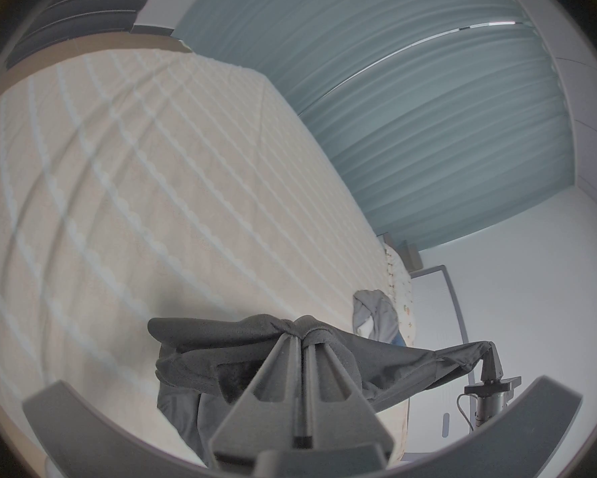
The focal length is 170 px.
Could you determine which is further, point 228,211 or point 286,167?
point 286,167

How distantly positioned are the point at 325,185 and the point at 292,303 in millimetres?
601

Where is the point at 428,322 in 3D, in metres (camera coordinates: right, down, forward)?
(0.979, 0.622, 1.031)

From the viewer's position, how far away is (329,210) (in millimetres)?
719

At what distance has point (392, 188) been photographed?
1.32m

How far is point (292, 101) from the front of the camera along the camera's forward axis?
3.634 ft

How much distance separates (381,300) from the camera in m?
0.61

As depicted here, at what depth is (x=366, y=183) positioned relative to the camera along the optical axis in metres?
1.37

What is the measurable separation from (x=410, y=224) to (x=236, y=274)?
168.1cm

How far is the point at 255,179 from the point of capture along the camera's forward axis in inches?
16.42

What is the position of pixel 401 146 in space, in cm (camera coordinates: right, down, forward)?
(77.2, -69.8, 110.0)

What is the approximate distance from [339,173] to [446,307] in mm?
1373

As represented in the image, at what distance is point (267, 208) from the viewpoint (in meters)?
0.42

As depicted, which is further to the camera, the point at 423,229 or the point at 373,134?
the point at 423,229

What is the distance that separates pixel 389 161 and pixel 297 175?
1003mm

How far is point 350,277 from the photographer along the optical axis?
64.7 centimetres

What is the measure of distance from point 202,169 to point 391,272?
125.9cm

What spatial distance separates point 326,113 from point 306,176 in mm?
838

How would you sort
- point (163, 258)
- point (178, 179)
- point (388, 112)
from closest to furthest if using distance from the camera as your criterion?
1. point (163, 258)
2. point (178, 179)
3. point (388, 112)

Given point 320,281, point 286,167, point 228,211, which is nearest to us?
point 228,211

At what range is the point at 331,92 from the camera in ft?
3.31

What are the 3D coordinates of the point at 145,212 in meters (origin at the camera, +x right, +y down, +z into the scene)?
(-0.220, -0.039, 0.199)

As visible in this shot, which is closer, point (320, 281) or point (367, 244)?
point (320, 281)
